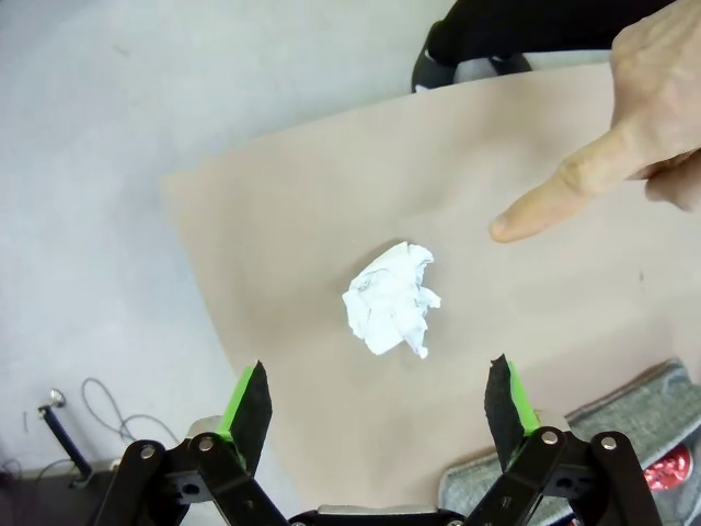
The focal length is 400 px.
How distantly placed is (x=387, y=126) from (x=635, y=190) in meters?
0.200

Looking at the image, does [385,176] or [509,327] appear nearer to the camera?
[385,176]

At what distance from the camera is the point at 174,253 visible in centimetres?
110.6

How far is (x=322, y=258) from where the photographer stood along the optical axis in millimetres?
242

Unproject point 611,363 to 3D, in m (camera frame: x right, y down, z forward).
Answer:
(0.218, 0.081, 0.283)

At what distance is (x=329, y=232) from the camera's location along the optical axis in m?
0.239

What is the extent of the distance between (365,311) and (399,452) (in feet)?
0.451

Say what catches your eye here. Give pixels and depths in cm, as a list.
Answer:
- small white paper wad (393, 299): 21.1 cm

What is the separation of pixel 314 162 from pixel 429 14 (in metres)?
1.073

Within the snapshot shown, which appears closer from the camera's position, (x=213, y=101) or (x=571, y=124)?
(x=571, y=124)

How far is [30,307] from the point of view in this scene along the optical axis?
110.3cm

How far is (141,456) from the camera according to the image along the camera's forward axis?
87 mm

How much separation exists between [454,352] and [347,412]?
8.5 cm

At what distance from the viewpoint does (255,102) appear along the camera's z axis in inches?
40.58

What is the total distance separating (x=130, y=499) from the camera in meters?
0.073

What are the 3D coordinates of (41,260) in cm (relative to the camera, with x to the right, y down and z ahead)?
(-108.6, -2.8, 107.2)

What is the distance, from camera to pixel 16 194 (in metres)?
1.004

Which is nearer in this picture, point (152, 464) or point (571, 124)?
point (152, 464)
